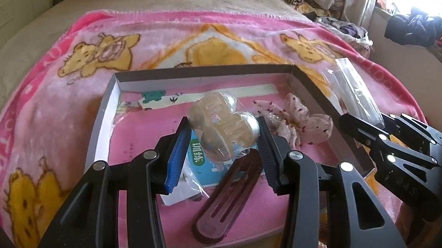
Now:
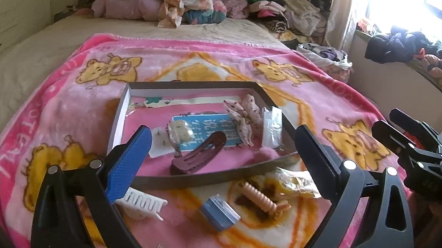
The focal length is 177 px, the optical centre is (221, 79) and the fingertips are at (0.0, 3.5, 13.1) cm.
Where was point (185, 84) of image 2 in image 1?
[197, 70]
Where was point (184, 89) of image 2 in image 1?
[196, 78]
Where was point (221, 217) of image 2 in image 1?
out of view
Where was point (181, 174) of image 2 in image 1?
[209, 245]
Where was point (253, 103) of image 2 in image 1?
[297, 100]
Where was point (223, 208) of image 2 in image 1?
out of view
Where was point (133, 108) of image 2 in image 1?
[124, 112]
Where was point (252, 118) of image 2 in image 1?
[298, 119]
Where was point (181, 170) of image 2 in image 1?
[209, 239]
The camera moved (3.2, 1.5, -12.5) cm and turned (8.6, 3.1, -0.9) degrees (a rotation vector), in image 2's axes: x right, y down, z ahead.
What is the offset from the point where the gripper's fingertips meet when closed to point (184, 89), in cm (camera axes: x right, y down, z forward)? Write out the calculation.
In image 1: (196, 78)
Lens distortion: small
Corrected for the turn = (196, 78) rotated by (-8.6, -3.1, 0.9) degrees = (186, 104)
Shift in y = 104 - 89 = 15 px
Pixels from centre = 104 - 79 = 25 px
Depth = (focal length * move down - pixels from centre * move ahead) / shift = (177 * 1.5 - 25 * (-12.5)) / 15 = (265.5 - (-312.5)) / 15 = 578 / 15 = 38.5 cm
Right of the camera ~ -8.3 cm
Down from the camera ~ 2.3 cm
From the fingertips = (right, down, depth) - fingertips = (-8.3, 2.3, 38.5) - (0.0, 3.5, 13.1) = (-8.3, -1.2, 25.4) cm
Between the fingers? no
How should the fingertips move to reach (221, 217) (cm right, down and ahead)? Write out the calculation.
In image 1: out of view, so can't triangulate
Estimated depth ~ 14.9 cm
Right of the camera ~ 0.0 cm
Down from the camera ~ 15.1 cm
From the fingertips = (right, down, depth) - fingertips = (0.0, 15.1, 14.9) - (0.0, 3.5, 13.1) = (0.0, 11.6, 1.8) cm
Between the fingers? no
